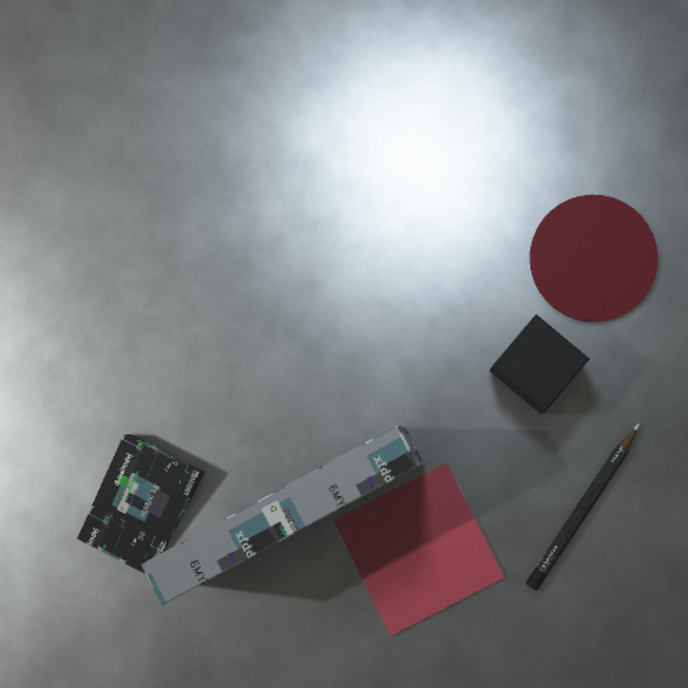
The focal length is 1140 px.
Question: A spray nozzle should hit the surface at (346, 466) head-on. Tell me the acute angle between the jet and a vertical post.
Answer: 0 deg

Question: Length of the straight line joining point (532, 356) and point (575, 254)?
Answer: 9.7 centimetres

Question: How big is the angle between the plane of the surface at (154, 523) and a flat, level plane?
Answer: 14 deg

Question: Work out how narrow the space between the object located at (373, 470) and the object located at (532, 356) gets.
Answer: 7.4 centimetres

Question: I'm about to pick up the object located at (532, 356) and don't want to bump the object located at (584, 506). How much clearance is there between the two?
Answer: 5.7 centimetres

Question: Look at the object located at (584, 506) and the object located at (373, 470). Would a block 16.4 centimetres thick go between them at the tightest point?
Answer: no

